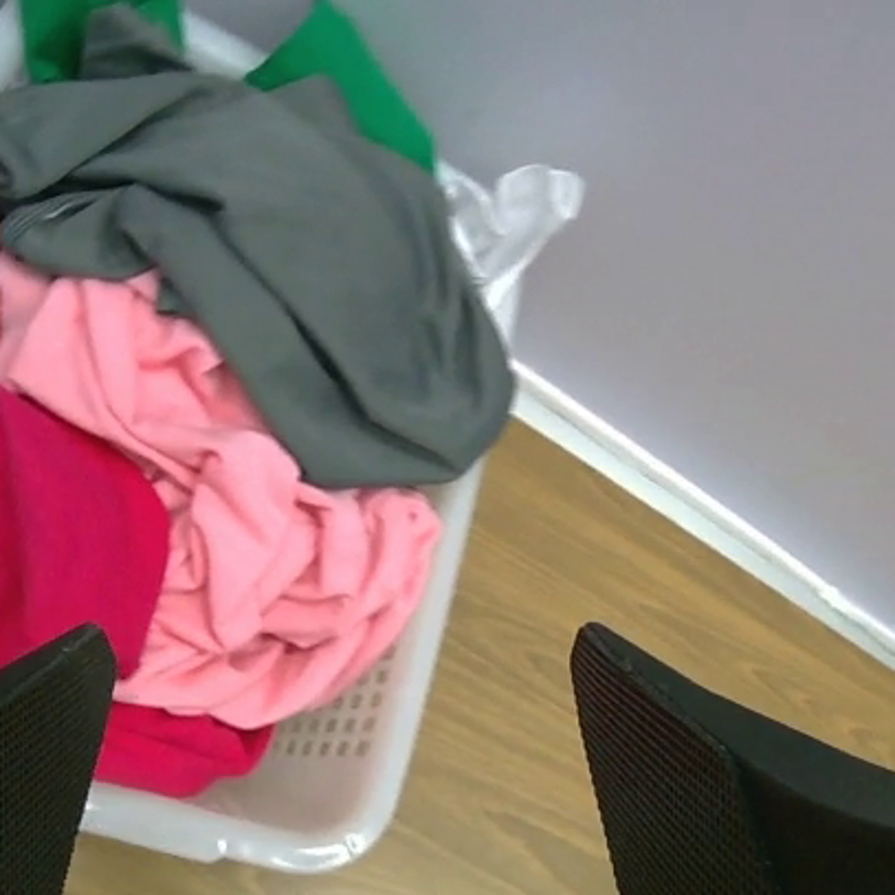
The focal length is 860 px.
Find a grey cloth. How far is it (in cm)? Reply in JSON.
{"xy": [291, 231], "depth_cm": 32.4}
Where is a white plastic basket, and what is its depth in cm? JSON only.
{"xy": [319, 797], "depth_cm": 34.9}
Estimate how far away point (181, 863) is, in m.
0.395
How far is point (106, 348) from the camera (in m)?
0.311
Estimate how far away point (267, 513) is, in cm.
31.7
